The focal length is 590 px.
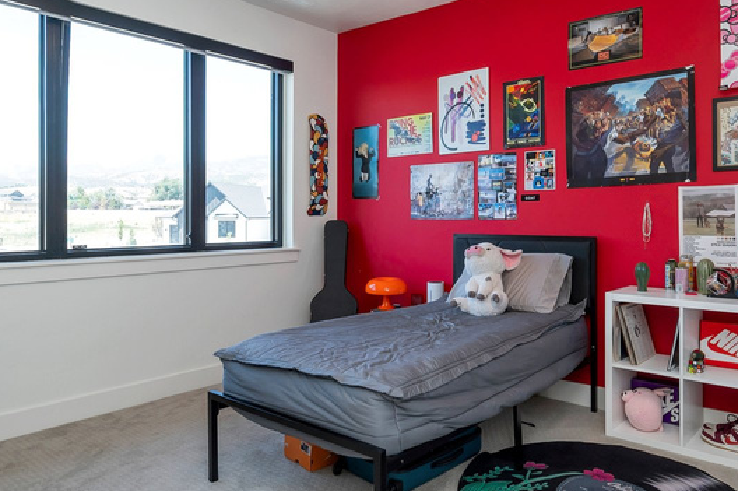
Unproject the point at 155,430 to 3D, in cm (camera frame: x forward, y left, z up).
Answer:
(348, 118, -102)

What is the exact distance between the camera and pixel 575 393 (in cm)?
369

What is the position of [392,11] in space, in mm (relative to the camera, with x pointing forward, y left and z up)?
(4557, -195, 1856)

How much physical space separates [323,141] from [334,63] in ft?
2.41

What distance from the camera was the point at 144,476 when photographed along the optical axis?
2898mm

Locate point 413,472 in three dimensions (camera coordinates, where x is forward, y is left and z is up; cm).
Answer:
(260, -20, -97)

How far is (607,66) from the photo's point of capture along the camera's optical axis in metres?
3.50

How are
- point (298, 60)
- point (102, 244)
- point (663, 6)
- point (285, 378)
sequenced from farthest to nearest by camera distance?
point (298, 60) → point (102, 244) → point (663, 6) → point (285, 378)

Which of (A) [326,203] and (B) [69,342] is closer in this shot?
(B) [69,342]

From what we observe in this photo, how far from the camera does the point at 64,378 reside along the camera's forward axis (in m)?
3.62

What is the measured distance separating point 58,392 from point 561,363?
2.87 meters

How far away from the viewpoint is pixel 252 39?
4.42 metres

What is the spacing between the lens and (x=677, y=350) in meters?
3.06

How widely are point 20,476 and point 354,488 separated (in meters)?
1.56

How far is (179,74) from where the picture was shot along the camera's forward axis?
415 centimetres

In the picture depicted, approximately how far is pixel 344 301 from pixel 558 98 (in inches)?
88.9

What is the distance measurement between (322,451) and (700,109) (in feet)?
8.86

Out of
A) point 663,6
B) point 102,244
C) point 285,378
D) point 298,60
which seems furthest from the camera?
point 298,60

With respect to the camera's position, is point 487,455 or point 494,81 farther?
point 494,81

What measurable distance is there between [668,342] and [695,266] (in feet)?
1.54

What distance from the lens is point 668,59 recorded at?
10.6 ft

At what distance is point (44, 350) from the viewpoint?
3.53 metres
